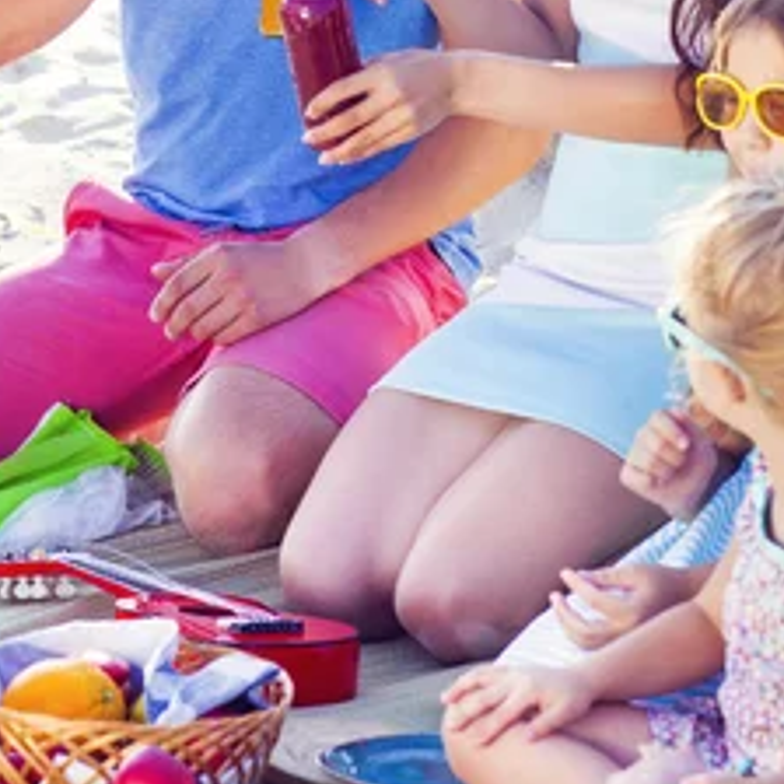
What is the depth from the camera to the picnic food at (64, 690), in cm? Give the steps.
Edge pixels: (2, 696), (128, 702)
True size across the line of sight ≈ 15.2 cm
Size in pixels = √((128 - 2)² + (702 - 696)²) = 126 px
Focal length ≈ 2860 px
Distance = focal length · true size / size in pixels = 2860 · 15.2 / 126 = 345.0 cm
